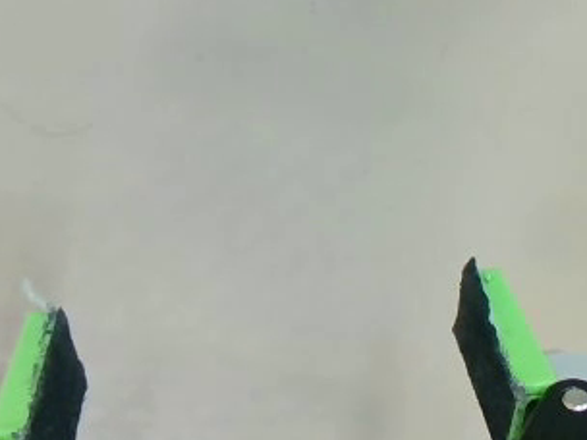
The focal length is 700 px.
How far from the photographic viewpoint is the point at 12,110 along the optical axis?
0.885 feet

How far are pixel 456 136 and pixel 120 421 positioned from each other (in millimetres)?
185

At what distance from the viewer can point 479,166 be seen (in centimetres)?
28.1

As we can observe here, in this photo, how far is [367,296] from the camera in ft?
0.935

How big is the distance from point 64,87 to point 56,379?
0.178 m

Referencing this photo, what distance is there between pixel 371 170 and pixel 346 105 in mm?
28

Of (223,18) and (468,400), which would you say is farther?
(468,400)

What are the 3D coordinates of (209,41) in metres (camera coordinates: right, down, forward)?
(-0.033, -0.070, 0.270)

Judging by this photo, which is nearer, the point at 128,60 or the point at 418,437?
the point at 128,60

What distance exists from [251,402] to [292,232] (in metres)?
0.074

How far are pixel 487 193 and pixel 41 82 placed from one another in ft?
0.620

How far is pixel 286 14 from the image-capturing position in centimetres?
27.1

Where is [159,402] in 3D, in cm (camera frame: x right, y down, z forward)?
(-5.6, 7.8, 28.6)

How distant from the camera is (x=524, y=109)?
28.0 cm

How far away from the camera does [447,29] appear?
0.900 feet

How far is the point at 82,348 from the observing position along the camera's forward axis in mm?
282

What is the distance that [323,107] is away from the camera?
27.5cm

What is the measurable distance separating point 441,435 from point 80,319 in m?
0.161

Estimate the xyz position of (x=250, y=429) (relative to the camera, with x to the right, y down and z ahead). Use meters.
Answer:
(-0.018, 0.089, 0.289)

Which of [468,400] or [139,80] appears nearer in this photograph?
[139,80]

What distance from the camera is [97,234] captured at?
0.277 metres
